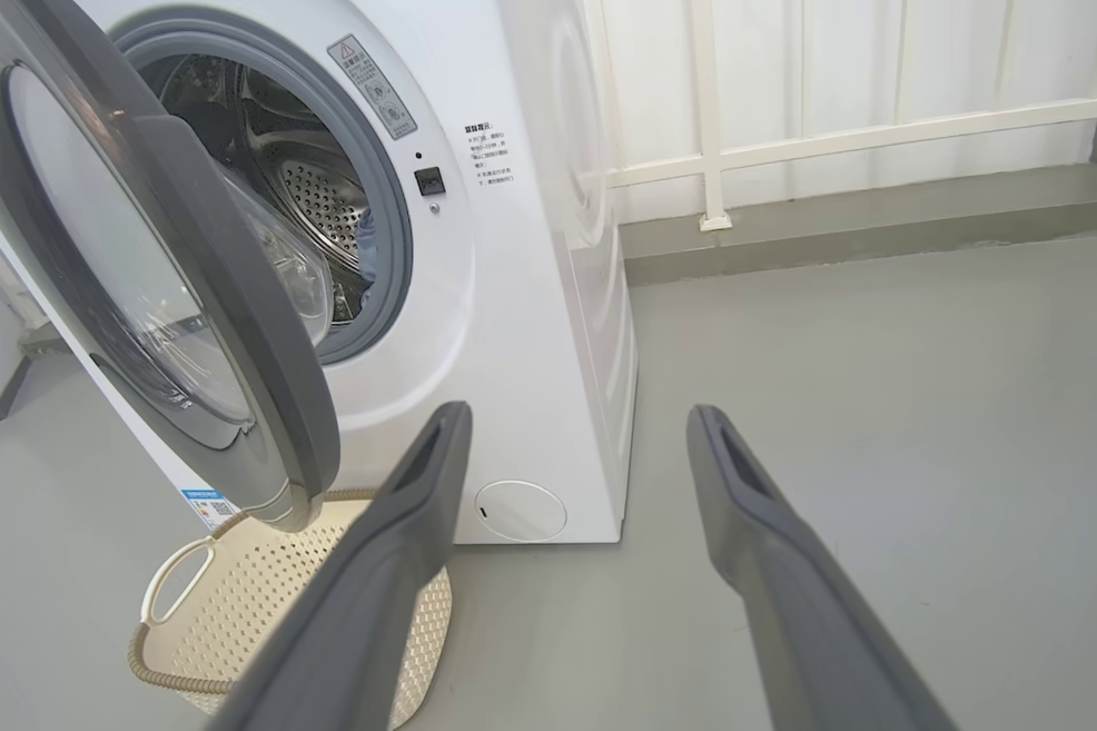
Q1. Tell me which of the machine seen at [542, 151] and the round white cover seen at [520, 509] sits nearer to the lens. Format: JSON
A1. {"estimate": "machine"}

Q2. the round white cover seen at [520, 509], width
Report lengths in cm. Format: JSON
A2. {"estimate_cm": 10.3}

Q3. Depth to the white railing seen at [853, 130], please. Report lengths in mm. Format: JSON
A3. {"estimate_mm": 1127}

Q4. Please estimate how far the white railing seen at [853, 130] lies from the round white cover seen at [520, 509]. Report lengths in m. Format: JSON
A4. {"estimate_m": 1.035}

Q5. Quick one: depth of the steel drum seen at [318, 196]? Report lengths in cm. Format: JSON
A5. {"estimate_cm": 79.9}

